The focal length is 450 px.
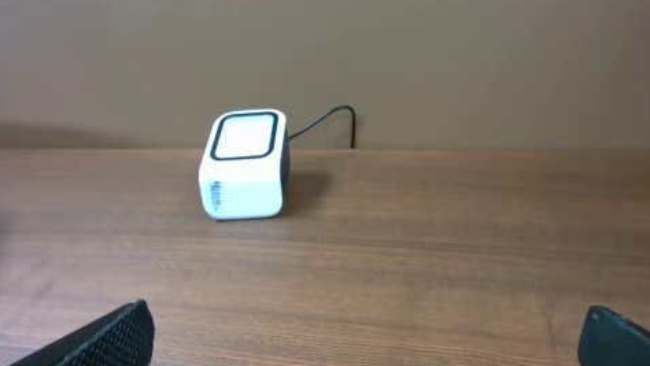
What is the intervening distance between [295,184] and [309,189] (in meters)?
0.02

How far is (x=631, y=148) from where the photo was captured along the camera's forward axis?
0.55 metres

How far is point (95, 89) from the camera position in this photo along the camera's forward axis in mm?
713

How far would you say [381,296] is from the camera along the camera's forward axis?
0.37 m

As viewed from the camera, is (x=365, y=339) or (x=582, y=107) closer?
(x=365, y=339)

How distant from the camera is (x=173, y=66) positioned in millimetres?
659

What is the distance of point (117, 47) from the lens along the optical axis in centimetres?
66.6

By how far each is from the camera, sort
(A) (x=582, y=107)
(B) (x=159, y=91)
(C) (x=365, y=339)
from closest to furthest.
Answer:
(C) (x=365, y=339) → (A) (x=582, y=107) → (B) (x=159, y=91)

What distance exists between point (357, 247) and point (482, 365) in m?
0.17

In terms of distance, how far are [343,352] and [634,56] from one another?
1.583 feet

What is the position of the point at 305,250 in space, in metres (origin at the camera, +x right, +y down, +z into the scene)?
(-0.018, 0.065, 0.443)

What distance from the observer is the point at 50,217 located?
564mm

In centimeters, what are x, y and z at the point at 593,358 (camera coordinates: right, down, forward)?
(5.4, 3.6, 8.7)

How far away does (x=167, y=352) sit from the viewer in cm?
34.8

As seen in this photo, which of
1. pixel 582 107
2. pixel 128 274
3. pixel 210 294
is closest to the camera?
pixel 210 294

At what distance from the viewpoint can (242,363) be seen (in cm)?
33.0

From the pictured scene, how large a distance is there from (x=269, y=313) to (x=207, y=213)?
0.19 metres

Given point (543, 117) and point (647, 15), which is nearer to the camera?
point (647, 15)

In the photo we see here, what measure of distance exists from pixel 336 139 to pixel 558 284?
37.4cm

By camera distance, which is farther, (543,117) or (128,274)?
(543,117)

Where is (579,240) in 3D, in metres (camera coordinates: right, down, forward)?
(0.241, 0.055, 0.403)

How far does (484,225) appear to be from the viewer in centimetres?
44.1

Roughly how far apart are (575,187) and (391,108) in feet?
0.83
